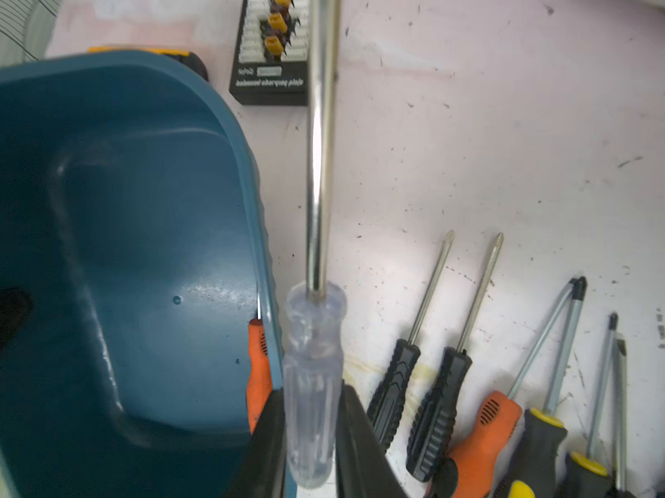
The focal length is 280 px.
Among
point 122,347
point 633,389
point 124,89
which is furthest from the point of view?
point 122,347

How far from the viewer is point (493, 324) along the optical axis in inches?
7.18

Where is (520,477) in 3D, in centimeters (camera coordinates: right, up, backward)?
(9.9, -11.4, -16.1)

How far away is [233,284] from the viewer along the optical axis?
187mm

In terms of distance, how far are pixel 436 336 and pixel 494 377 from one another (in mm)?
38

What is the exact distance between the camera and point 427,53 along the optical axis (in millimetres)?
200

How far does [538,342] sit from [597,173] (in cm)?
9.7

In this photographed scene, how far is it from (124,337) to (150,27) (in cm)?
28.0

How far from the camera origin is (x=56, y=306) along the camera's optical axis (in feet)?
0.55

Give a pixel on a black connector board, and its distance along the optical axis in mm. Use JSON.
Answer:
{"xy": [271, 64], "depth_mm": 209}

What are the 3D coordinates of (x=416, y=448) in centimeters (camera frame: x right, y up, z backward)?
(4.9, -11.2, -17.4)

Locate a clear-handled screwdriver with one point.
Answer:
(311,345)

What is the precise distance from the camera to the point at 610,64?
0.18m

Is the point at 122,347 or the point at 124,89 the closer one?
the point at 124,89

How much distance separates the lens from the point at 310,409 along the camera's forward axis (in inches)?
3.23

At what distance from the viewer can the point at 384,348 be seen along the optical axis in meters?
0.20

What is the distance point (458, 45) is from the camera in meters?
0.20

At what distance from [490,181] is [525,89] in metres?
0.06

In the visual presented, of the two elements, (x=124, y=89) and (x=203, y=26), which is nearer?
(x=124, y=89)
